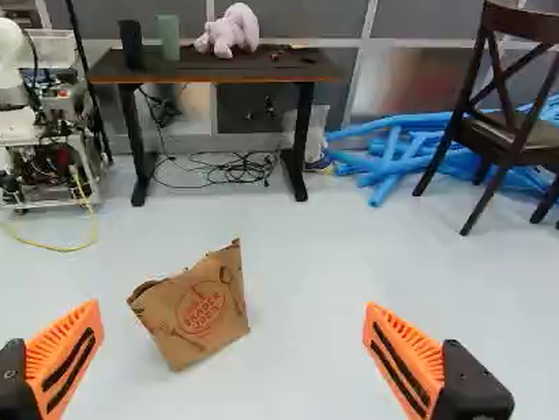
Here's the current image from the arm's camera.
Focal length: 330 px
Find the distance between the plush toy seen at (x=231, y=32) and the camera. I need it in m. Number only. 1.58
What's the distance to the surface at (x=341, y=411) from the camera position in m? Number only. 0.93
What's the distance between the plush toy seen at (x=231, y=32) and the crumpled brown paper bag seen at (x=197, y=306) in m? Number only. 1.28
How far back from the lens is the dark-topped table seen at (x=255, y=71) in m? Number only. 1.45
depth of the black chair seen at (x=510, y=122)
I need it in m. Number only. 1.51
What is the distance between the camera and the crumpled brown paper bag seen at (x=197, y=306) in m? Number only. 0.95
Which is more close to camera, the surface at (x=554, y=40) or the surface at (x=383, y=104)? surface at (x=554, y=40)
